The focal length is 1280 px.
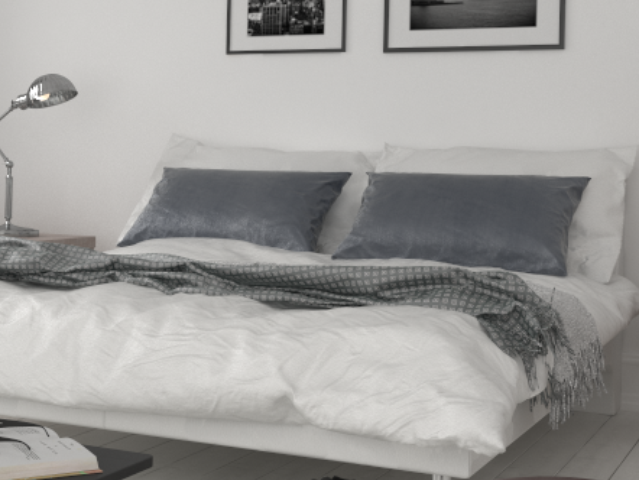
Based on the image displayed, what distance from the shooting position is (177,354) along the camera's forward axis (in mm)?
3086

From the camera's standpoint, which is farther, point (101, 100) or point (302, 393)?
point (101, 100)

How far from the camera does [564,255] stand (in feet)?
14.6

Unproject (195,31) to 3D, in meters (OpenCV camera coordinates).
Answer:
(-0.54, -0.92, 5.62)

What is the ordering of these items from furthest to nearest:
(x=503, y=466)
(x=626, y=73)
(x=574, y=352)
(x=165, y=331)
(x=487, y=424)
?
(x=626, y=73)
(x=503, y=466)
(x=574, y=352)
(x=165, y=331)
(x=487, y=424)

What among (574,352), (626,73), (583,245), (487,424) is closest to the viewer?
(487,424)

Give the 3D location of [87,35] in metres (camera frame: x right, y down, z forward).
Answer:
(-1.07, -0.94, 5.81)

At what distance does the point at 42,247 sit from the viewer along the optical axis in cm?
397

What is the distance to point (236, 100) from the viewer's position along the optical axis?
5560 millimetres

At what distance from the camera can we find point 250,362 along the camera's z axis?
3.00 meters

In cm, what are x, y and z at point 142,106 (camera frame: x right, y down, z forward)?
(-80, -60, 573)

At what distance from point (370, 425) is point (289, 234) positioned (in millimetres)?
1962

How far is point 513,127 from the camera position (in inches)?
203

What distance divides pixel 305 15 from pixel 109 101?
1.02 meters

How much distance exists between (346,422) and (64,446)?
0.72 metres

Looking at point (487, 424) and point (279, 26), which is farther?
point (279, 26)

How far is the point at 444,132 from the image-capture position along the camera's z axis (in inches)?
207

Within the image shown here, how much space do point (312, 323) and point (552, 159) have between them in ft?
6.52

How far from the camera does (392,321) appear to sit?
10.2 ft

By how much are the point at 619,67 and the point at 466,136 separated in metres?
0.64

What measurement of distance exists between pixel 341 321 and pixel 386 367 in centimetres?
21

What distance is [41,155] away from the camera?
593 centimetres

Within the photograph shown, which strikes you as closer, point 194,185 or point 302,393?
point 302,393
